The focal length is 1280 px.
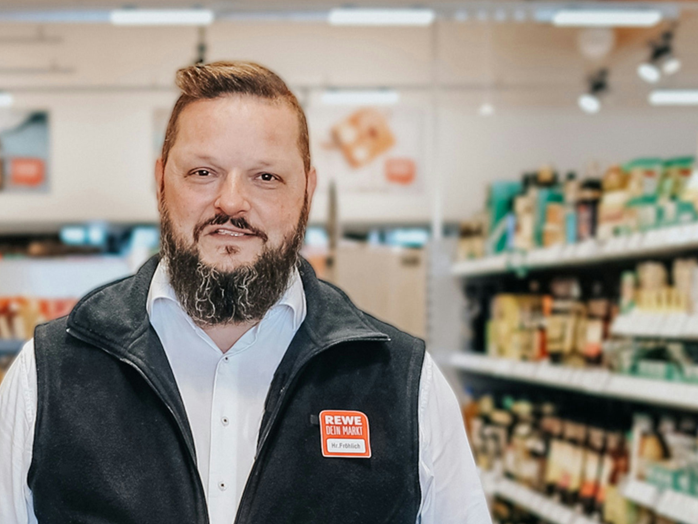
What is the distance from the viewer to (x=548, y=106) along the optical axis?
36.6 feet

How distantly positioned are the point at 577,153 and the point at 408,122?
151 centimetres

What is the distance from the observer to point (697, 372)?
3985mm

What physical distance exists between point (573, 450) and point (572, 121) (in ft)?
20.5

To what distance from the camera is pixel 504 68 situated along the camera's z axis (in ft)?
37.6

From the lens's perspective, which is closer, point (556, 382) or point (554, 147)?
point (556, 382)

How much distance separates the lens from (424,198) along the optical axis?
11.0m

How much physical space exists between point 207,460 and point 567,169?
9.41 metres

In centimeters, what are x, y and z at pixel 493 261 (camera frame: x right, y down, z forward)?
(67, 0, 588)

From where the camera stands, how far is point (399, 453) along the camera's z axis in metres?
1.70

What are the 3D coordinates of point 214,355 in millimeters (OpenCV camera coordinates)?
(-185, 129, 1778)

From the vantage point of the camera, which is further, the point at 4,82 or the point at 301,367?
the point at 4,82

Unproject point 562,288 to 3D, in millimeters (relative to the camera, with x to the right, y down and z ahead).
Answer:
(918, 114, 5431)

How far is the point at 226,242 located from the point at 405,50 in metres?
9.97

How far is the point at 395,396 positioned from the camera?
173cm

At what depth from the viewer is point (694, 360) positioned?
4051 mm

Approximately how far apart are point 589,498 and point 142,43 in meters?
7.58

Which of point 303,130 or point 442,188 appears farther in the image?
point 442,188

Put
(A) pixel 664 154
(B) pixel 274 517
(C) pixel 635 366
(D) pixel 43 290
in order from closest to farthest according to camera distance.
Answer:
(B) pixel 274 517 < (C) pixel 635 366 < (D) pixel 43 290 < (A) pixel 664 154

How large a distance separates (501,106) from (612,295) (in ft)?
20.2

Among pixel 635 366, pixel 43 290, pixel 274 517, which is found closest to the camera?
pixel 274 517

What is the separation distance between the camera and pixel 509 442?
6016 mm

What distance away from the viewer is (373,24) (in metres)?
11.6
